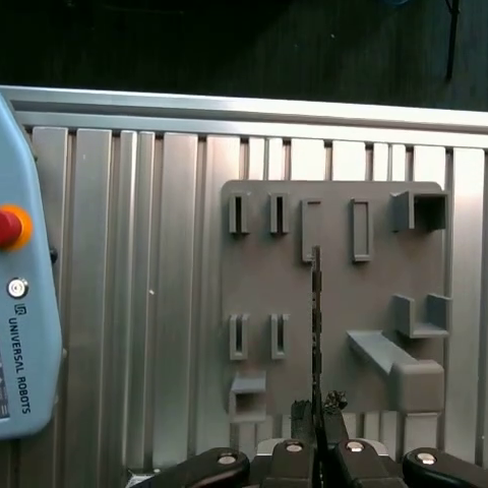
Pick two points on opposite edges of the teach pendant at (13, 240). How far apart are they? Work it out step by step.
Real size ≈ 26.6 cm
Edges: (13, 115), (13, 437)
Size in the image = 437 - 115 = 322 px
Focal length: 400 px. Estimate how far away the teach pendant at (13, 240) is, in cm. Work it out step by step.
Distance = focal length * real size / size in the image = 400 * 26.6 / 322 = 33.0 cm
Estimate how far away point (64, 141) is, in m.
0.366
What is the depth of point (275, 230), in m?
0.349
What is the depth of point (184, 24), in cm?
118.5
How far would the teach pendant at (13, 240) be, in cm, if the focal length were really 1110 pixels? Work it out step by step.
Distance = focal length * real size / size in the image = 1110 * 26.6 / 322 = 91.7 cm
